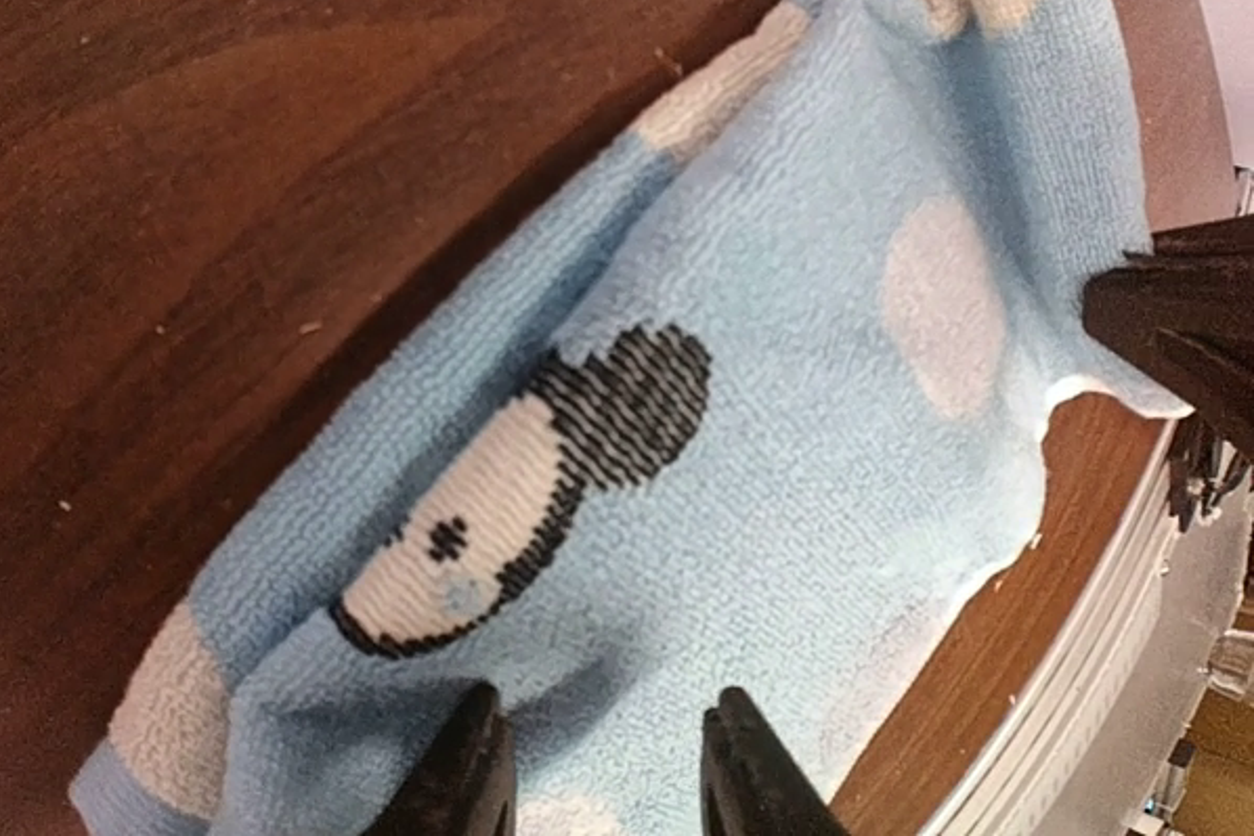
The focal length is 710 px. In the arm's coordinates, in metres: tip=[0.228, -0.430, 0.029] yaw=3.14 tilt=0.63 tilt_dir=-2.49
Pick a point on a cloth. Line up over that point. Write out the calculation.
Cloth: pixel (705, 443)
Spot straight below the gripper: (586, 699)
Gap right in the picture ≈ 0.016 m
Gap up in the picture ≈ 0.040 m
Picture right, in the arm's axes = (cos(yaw), sin(yaw)) = (cos(3.14), sin(3.14)) = (-1.000, 0.002)
Picture up, in the arm's axes = (-sin(yaw), cos(yaw)) = (-0.002, -1.000)
Move = gap right × picture right + gap up × picture up = 0.016 × (-1.000, 0.002) + 0.040 × (-0.002, -1.000) = (-0.016, -0.040) m
Goal = tip + move = (0.228, -0.430) + (-0.016, -0.040) = (0.212, -0.470) m
Distance to move = √((-0.016)² + (-0.040)²) = 0.043 m
Lined up before the move (within 0.02 m)? 0.043 ≥ 0.02, so no
